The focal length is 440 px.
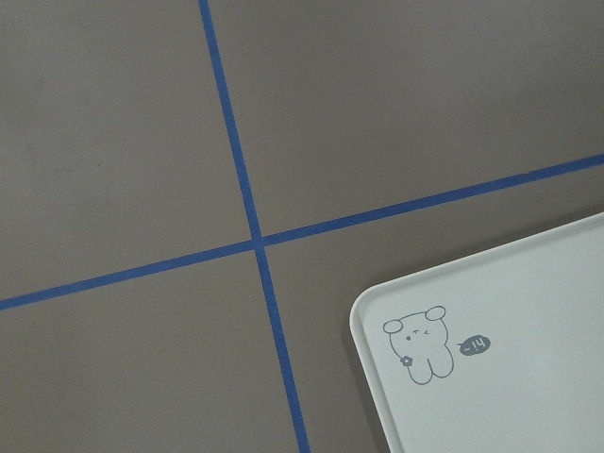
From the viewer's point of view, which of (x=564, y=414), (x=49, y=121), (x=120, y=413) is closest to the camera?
(x=564, y=414)

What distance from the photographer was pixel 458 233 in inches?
16.41

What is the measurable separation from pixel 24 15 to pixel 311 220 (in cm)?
39.2

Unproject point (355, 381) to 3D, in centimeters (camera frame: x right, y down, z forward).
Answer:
(4.9, 14.2, 40.8)

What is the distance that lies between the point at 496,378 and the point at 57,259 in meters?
0.440

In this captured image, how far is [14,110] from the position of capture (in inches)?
18.39

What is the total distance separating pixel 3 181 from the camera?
1.506 ft

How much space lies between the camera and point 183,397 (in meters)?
0.419

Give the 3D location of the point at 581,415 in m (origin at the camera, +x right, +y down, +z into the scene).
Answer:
(0.248, 0.166, 0.388)

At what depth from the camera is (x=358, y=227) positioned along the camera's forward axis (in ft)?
1.394

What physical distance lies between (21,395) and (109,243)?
0.172 metres

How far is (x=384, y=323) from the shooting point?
410mm

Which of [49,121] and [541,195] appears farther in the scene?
[49,121]

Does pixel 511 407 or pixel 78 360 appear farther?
pixel 78 360

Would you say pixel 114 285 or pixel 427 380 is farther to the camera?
pixel 114 285

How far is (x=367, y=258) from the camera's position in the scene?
42.1 cm

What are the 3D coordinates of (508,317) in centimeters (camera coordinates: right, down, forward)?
(18.9, 8.1, 40.2)

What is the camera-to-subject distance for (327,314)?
41.7 centimetres

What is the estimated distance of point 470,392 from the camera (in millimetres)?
397

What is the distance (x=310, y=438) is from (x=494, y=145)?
1.074ft

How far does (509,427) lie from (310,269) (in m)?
0.228

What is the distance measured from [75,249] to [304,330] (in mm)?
246

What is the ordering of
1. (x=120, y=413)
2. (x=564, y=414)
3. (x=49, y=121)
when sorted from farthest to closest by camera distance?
(x=49, y=121)
(x=120, y=413)
(x=564, y=414)
